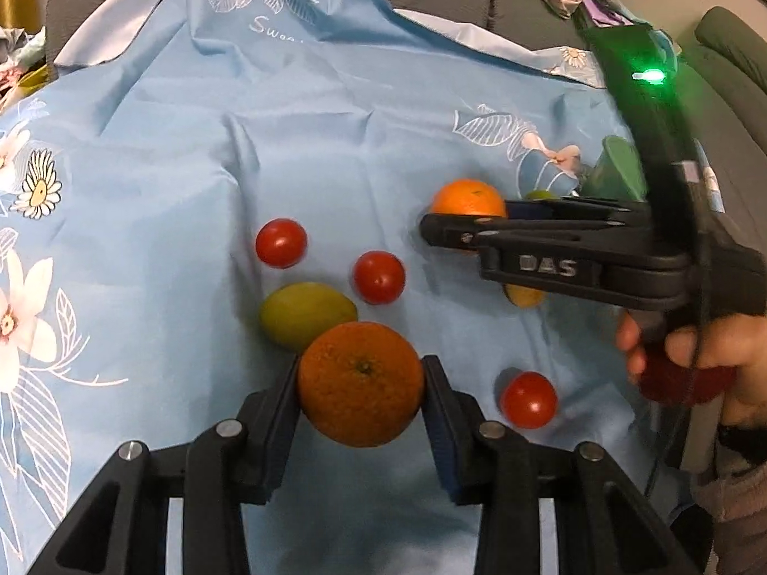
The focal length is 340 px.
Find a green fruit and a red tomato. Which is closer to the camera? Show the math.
Green fruit: pixel (297, 312), depth: about 14.5 cm
Red tomato: pixel (281, 242), depth: about 17.8 cm
Compare the depths: 14.5 < 17.8
Answer: green fruit
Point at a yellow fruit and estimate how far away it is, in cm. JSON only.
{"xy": [526, 297], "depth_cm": 20.0}
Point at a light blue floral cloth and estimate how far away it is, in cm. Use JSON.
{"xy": [96, 284], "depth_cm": 15.0}
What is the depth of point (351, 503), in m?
0.12
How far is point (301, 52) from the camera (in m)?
0.32
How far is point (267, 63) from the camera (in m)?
0.30
